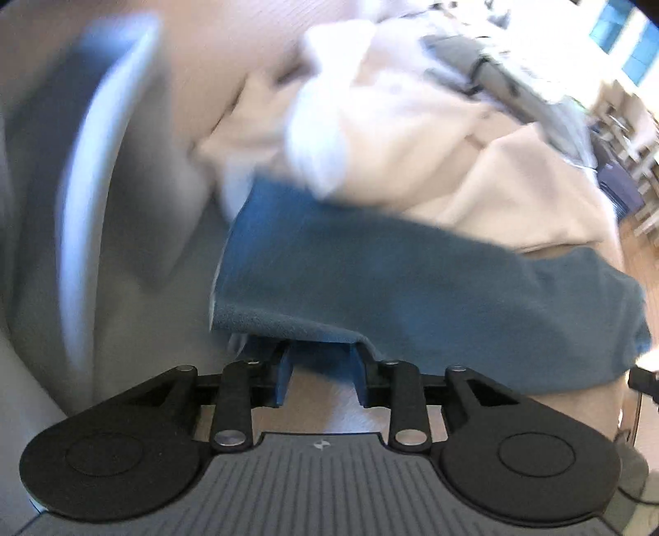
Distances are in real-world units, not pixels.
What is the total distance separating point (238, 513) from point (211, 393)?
55 mm

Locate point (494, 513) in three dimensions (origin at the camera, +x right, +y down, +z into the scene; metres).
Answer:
(0.031, 0.042, 0.036)

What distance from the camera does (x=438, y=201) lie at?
0.816ft

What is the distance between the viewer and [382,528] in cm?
3.7

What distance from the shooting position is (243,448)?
2.27 inches

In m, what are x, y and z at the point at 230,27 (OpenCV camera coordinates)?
(-0.077, -0.209, 0.187)

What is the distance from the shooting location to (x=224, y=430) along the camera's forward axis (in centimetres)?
6.3

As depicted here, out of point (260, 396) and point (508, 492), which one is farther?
point (260, 396)

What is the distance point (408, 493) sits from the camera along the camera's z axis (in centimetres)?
4.4

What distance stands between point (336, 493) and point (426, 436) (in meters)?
0.026

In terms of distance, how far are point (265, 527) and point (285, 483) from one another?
0.037 feet

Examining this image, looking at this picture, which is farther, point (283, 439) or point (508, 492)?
point (283, 439)

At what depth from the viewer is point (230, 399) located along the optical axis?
0.077 meters

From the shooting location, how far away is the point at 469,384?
3.38 inches

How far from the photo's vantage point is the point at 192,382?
0.281ft

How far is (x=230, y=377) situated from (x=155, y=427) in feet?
0.108

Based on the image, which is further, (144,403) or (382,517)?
(144,403)
